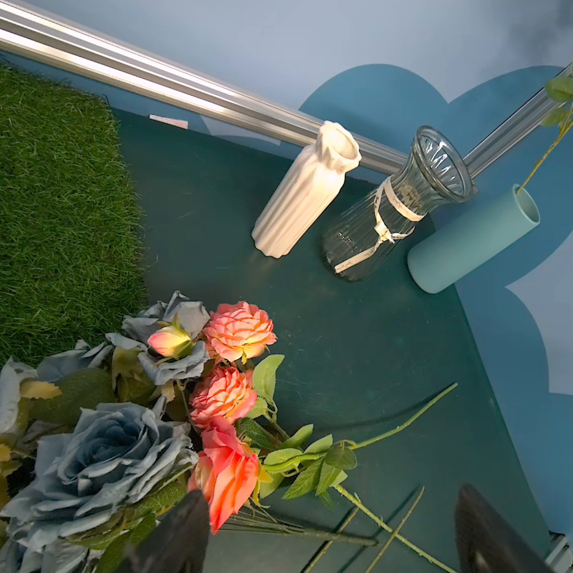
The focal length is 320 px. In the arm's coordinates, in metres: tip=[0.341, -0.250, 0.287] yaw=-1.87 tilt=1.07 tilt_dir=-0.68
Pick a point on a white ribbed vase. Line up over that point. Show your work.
White ribbed vase: at (314, 180)
Spot straight below the gripper: (164, 491)
Offset right in the image ≈ 0.062 m
Offset up in the image ≈ 0.268 m
Image right, in the arm's axes = (cos(yaw), sin(yaw)) = (cos(-1.87), sin(-1.87)) = (-0.295, -0.956)
Image up, in the arm's axes = (-sin(yaw), cos(yaw)) = (0.956, -0.295)
Move = offset right · image right + offset up · image up = 0.062 · (-0.295, -0.956) + 0.268 · (0.956, -0.295) = (0.238, -0.138) m
New position = tip + move = (0.341, -0.250) + (0.238, -0.138) = (0.579, -0.388) m
Length of the move = √(0.238² + (-0.138)²) = 0.275 m
Already lined up (within 0.02 m)? 0.275 ≥ 0.02, so no
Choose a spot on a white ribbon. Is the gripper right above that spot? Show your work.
White ribbon: at (384, 236)
Spot straight below the gripper: (164, 491)
Offset right in the image ≈ 0.184 m
Offset up in the image ≈ 0.270 m
Image right, in the arm's axes = (cos(yaw), sin(yaw)) = (cos(-1.87), sin(-1.87)) = (-0.295, -0.956)
Image up, in the arm's axes = (-sin(yaw), cos(yaw)) = (0.956, -0.295)
Move = offset right · image right + offset up · image up = 0.184 · (-0.295, -0.956) + 0.270 · (0.956, -0.295) = (0.204, -0.256) m
New position = tip + move = (0.341, -0.250) + (0.204, -0.256) = (0.545, -0.506) m
Length of the move = √(0.204² + (-0.256)²) = 0.327 m
Lined up (within 0.02 m)? 0.327 ≥ 0.02, so no
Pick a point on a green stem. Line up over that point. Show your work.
Green stem: at (343, 491)
Spot straight below the gripper: (164, 491)
Offset right in the image ≈ 0.191 m
Offset up in the image ≈ -0.001 m
Image right, in the arm's axes = (cos(yaw), sin(yaw)) = (cos(-1.87), sin(-1.87)) = (-0.295, -0.956)
Image up, in the arm's axes = (-sin(yaw), cos(yaw)) = (0.956, -0.295)
Move = offset right · image right + offset up · image up = 0.191 · (-0.295, -0.956) + (-0.001) · (0.956, -0.295) = (-0.057, -0.182) m
New position = tip + move = (0.341, -0.250) + (-0.057, -0.182) = (0.284, -0.432) m
Length of the move = √((-0.057)² + (-0.182)²) = 0.191 m
Already lined up (within 0.02 m)? 0.191 ≥ 0.02, so no
